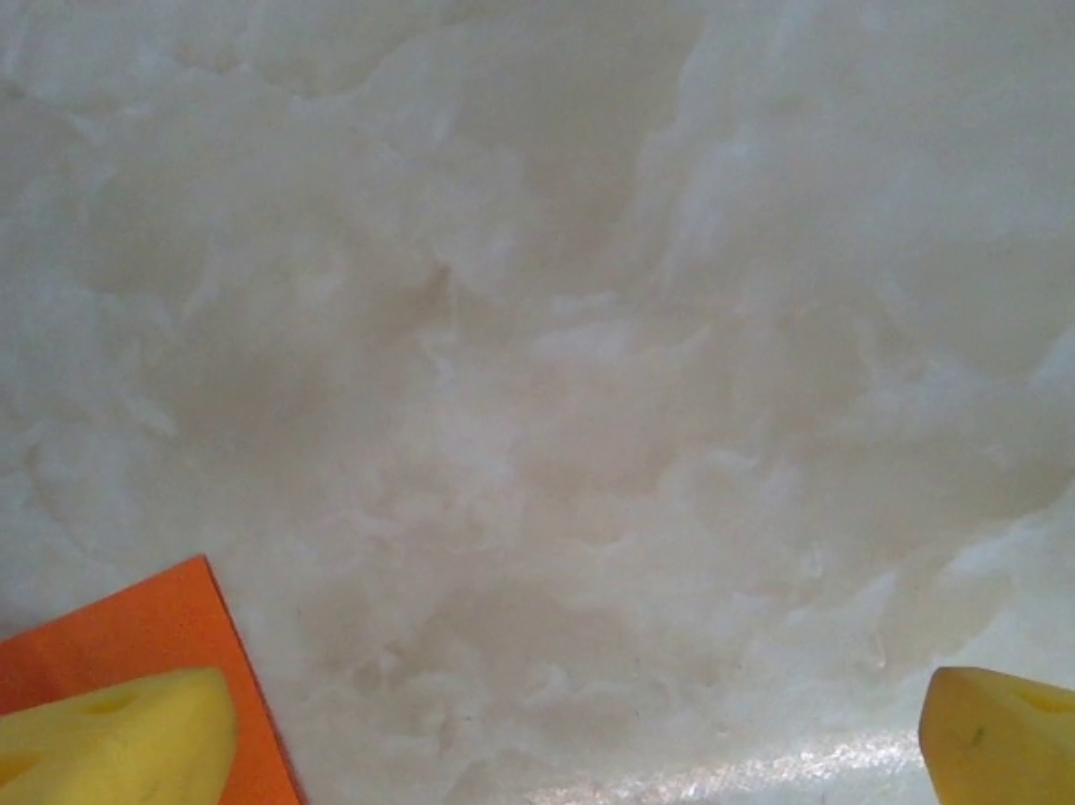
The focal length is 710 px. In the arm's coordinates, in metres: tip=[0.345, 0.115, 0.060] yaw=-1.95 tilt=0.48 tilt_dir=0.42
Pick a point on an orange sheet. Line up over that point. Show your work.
Orange sheet: at (169, 623)
Spot straight below the gripper: (666, 585)
Offset right in the picture ≈ -0.133 m
Offset up in the picture ≈ -0.026 m
Picture right, in the arm's axes = (cos(yaw), sin(yaw)) = (cos(-1.95), sin(-1.95)) = (-0.370, -0.929)
Picture up, in the arm's axes = (-sin(yaw), cos(yaw)) = (0.929, -0.370)
Move = offset right × picture right + offset up × picture up = -0.133 × (-0.370, -0.929) + (-0.026) × (0.929, -0.370) = (0.025, 0.133) m
New position = tip + move = (0.345, 0.115) + (0.025, 0.133) = (0.370, 0.248) m
Length of the move = √(0.025² + 0.133²) = 0.135 m
Already lined up (within 0.02 m)? 0.135 ≥ 0.02, so no
